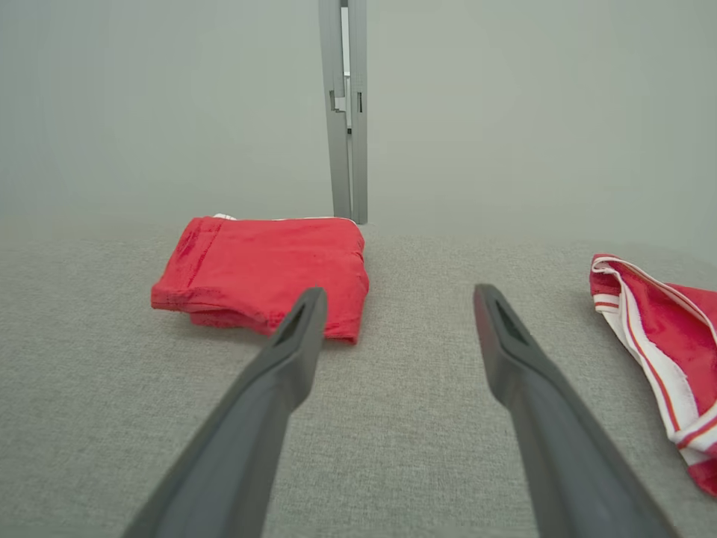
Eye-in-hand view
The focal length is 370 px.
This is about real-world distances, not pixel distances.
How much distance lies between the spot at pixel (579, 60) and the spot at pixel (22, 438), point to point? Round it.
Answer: In the real scene, the spot at pixel (579, 60) and the spot at pixel (22, 438) are separated by 82 cm, point to point.
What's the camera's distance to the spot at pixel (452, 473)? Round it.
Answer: The camera sees the spot at pixel (452, 473) at a depth of 20 cm.
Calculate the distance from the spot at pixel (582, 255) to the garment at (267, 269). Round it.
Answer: The real-world distance between the spot at pixel (582, 255) and the garment at (267, 269) is approximately 35 cm.
